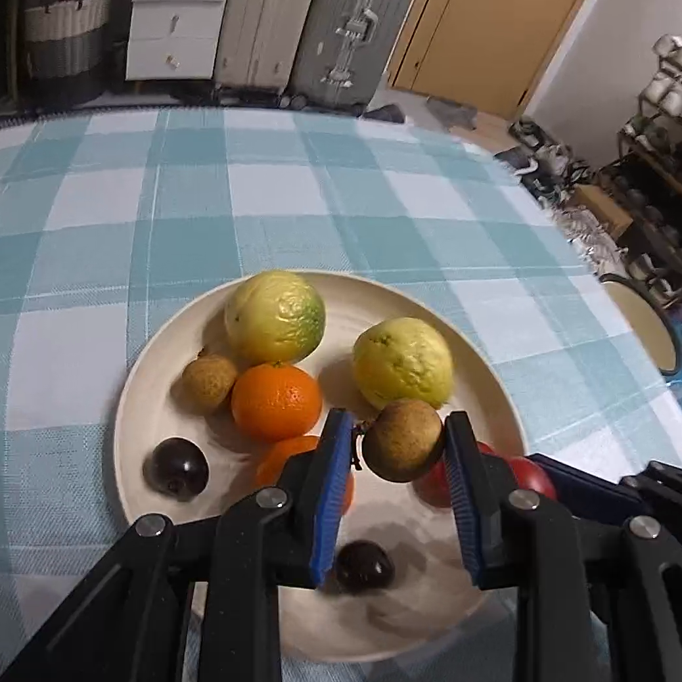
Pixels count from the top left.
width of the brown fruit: 2.2 centimeters
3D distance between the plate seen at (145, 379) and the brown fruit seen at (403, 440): 12.6 centimeters
